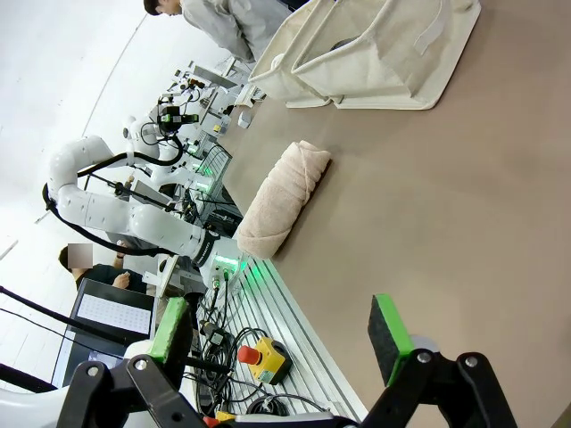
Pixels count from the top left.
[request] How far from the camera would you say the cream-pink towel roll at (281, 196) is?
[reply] around 0.54 m
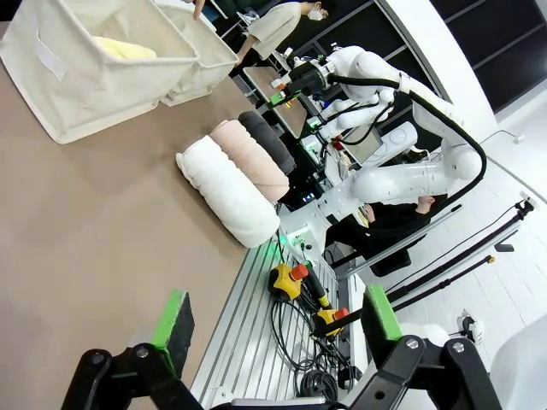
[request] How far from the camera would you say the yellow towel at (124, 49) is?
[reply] around 0.43 m
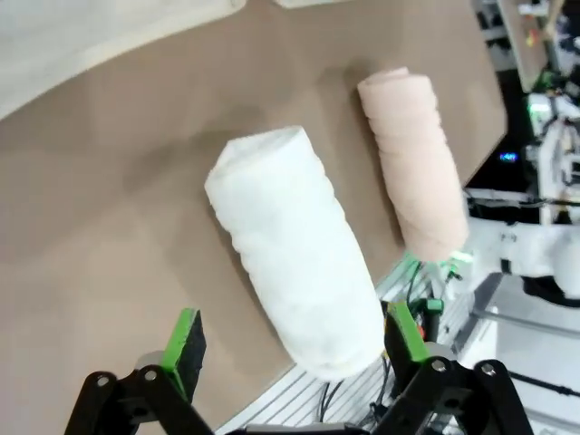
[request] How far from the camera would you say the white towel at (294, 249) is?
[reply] around 0.22 m
